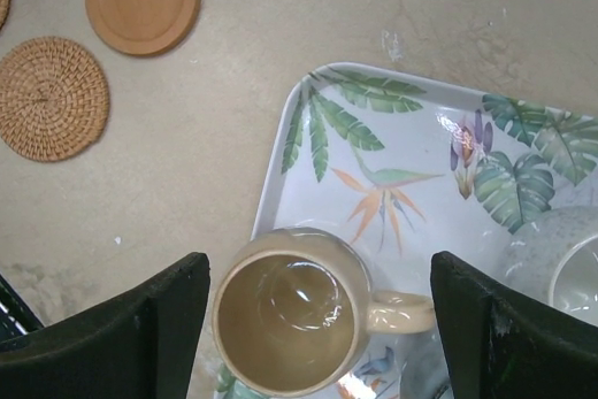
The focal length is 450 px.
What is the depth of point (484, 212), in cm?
32.6
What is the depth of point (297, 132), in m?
0.34
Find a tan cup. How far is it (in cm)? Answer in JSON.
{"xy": [298, 309], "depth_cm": 33.4}
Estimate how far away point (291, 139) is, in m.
0.34
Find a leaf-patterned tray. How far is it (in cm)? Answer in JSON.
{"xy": [411, 166], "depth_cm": 33.0}
